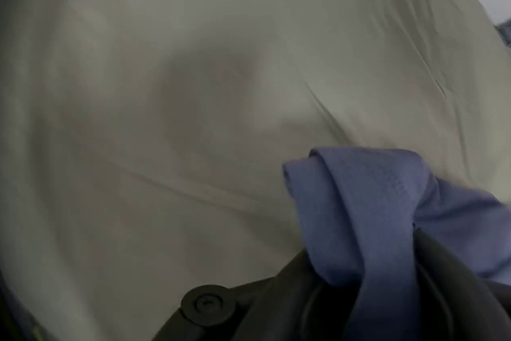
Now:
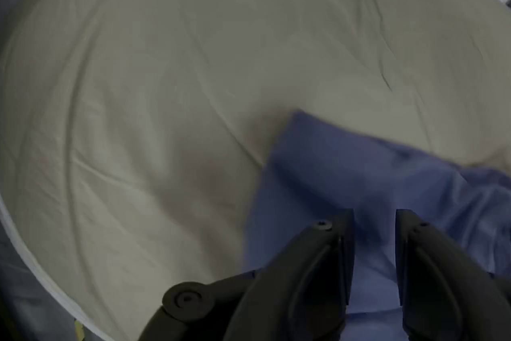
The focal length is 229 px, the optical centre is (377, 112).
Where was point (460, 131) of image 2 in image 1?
[476, 144]
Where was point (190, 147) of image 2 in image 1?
[249, 117]
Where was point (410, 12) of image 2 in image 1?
[446, 18]
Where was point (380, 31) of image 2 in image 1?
[429, 30]
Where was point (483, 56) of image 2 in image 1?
[489, 78]
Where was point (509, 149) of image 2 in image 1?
[500, 167]
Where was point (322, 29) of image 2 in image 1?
[388, 9]
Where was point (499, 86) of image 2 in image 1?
[496, 108]
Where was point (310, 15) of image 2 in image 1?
out of view
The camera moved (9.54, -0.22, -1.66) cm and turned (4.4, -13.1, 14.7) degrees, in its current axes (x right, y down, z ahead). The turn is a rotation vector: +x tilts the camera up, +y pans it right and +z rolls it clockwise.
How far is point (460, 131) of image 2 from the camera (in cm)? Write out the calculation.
Match in image 1: (476, 144)
Lens distortion: too large to triangulate
Depth ≈ 24.7 cm
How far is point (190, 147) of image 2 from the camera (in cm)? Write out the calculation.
Match in image 1: (249, 117)
Lens distortion: too large to triangulate
Depth ≈ 12.2 cm
